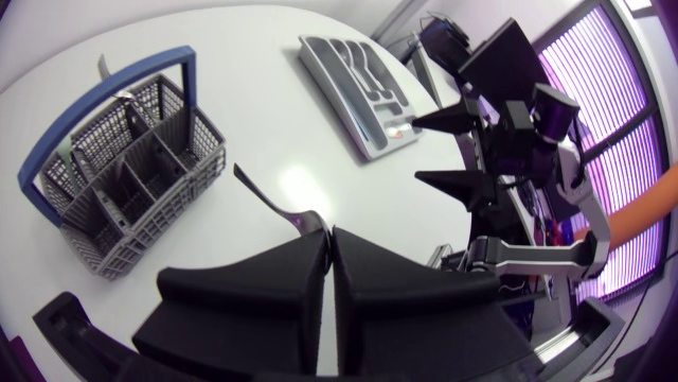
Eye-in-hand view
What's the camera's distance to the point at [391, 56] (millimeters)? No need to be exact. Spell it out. eight hundred eighty-five millimetres
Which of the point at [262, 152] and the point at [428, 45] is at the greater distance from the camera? the point at [428, 45]
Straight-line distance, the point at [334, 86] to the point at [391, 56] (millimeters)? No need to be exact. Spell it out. five hundred thirty-one millimetres
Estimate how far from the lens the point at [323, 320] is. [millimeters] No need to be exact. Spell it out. three hundred thirty-seven millimetres
